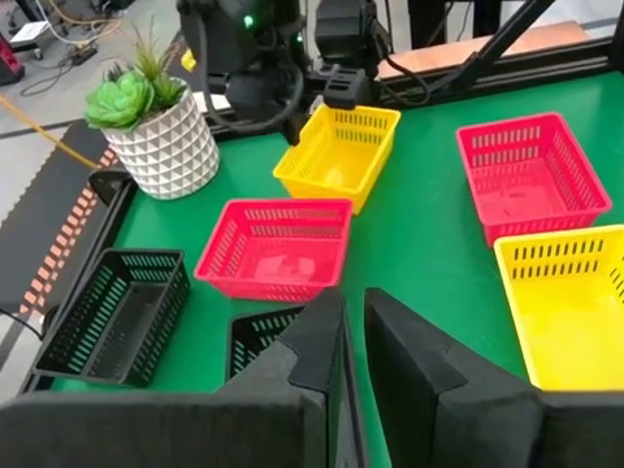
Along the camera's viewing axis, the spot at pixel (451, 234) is 46.7 cm out.
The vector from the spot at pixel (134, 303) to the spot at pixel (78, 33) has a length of 450.5 cm.
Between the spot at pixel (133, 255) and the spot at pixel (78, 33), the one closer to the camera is the spot at pixel (133, 255).
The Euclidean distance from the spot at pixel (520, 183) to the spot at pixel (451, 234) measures 10.8 cm.
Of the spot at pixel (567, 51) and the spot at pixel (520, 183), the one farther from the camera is the spot at pixel (567, 51).
